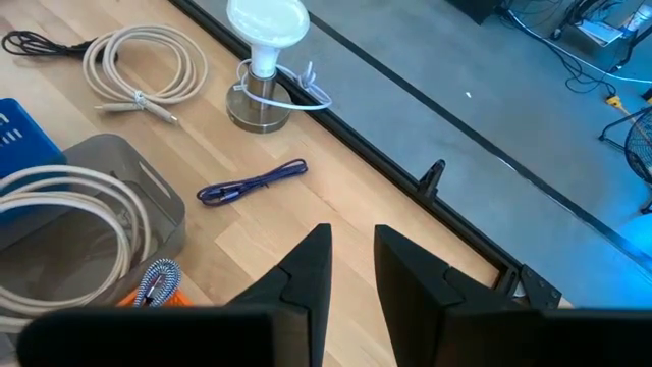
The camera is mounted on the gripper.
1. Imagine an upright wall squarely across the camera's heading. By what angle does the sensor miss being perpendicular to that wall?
32 degrees
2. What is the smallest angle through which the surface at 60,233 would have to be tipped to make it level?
1 degree
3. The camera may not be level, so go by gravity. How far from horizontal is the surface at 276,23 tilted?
9 degrees
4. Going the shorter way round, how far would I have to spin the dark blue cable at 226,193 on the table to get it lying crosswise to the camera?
30 degrees
